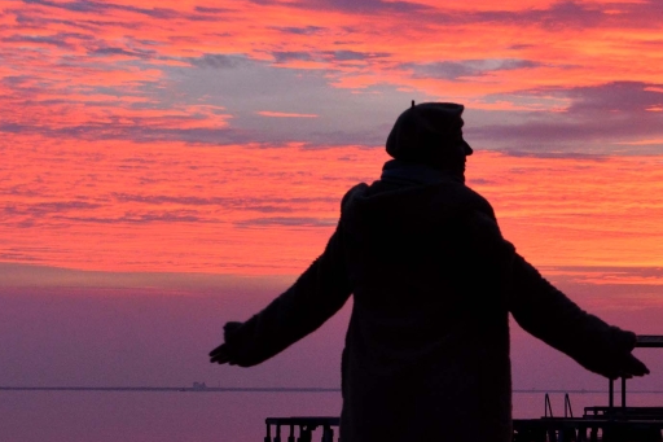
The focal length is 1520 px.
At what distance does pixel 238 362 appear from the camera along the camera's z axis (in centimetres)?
573

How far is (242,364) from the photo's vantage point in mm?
6046

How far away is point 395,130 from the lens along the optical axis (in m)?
5.40

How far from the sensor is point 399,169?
17.6ft

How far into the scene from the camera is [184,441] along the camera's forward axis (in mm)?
80453
